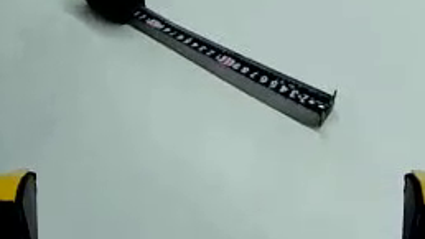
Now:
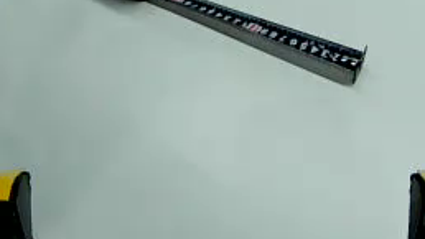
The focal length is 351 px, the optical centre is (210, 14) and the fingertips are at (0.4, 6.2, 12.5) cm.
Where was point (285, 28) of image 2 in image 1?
[257, 64]
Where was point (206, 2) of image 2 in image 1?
[184, 30]
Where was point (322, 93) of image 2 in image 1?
[289, 133]
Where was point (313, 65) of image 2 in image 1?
[282, 104]
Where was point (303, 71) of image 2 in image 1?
[272, 110]
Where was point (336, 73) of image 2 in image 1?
[304, 115]
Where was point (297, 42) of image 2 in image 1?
[267, 79]
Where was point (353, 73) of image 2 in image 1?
[320, 117]
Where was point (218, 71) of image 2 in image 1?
[190, 102]
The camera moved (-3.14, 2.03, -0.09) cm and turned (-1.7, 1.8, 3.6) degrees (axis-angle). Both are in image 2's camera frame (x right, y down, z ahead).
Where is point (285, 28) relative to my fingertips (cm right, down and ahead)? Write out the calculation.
Match in image 1: (257, 64)
Lens distortion: small
With the camera's turn undone = (257, 64) rotated by (1.7, -1.8, -3.6) degrees = (248, 51)
Parallax in x = 248 - 285 = -37 px
Pixels from centre = 248 - 210 = 38 px
Depth = (focal length * move right - pixels from centre * move ahead) / parallax = (351 * (-3.14) - 38 * (-0.09)) / (-37) = (-1102.14 - (-3.42)) / (-37) = -1098.72 / (-37) = 29.7 cm
Right of the camera = (x - centre x) * depth / focal length = (285 - 210) * 29.7 / 351 = 6.3 cm
Down from the camera = (y - centre y) * depth / focal length = (28 - 14) * 29.7 / 351 = 1.2 cm
Offset = (right, down, depth) - fingertips = (6.3, 1.2, 29.7) - (0.4, 6.2, 12.5) = (5.9, -5.0, 17.2) cm
Is that point where the fingertips would close? no
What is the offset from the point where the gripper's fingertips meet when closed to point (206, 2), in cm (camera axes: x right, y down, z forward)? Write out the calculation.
Match in image 1: (184, 30)
Lens distortion: small
With the camera's turn undone = (184, 30) rotated by (1.7, -1.8, -3.6) degrees = (174, 22)
Parallax in x = 174 - 206 = -32 px
Pixels from centre = 174 - 210 = -36 px
Depth = (focal length * move right - pixels from centre * move ahead) / parallax = (351 * (-3.14) - (-36) * (-0.09)) / (-32) = (-1102.14 - 3.24) / (-32) = -1105.38 / (-32) = 34.5 cm
Right of the camera = (x - centre x) * depth / focal length = (206 - 210) * 34.5 / 351 = -0.4 cm
Down from the camera = (y - centre y) * depth / focal length = (2 - 14) * 34.5 / 351 = -1.2 cm
Offset = (right, down, depth) - fingertips = (-0.4, -1.2, 34.5) - (0.4, 6.2, 12.5) = (-0.8, -7.4, 22.0) cm
Is that point where the fingertips would close? no
